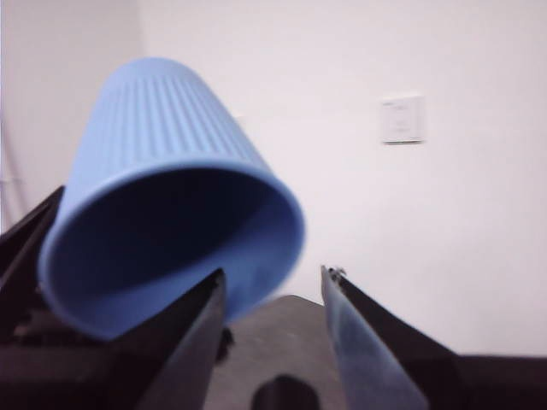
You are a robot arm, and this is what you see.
[INFO] required lateral move for the blue cup seen at <171, 153>: left
[INFO] Image up/down needed from the gripper's centerline for the blue cup seen at <171, 153>: up
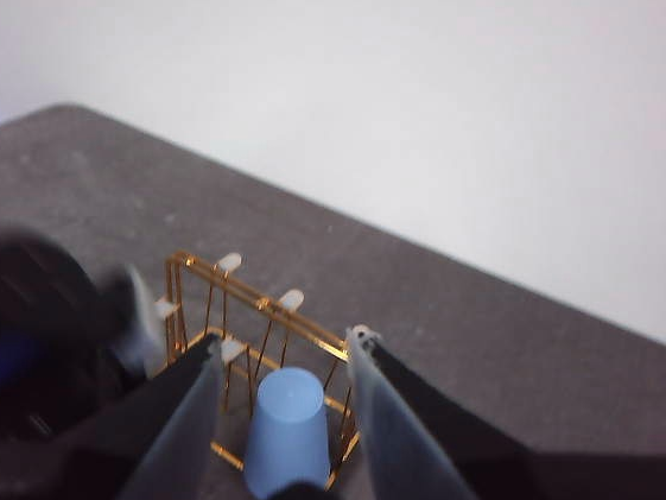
[INFO] required lateral move for the rack seen at <261, 305>: left
[INFO] Image up/down needed from the gripper's centerline for the upturned cup seen at <287, 434>: down
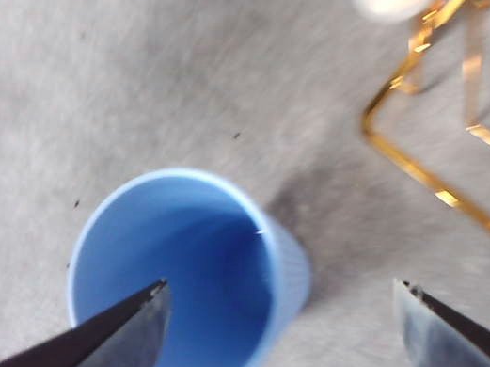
[INFO] required lateral move for the upright cup seen at <184, 286>: left
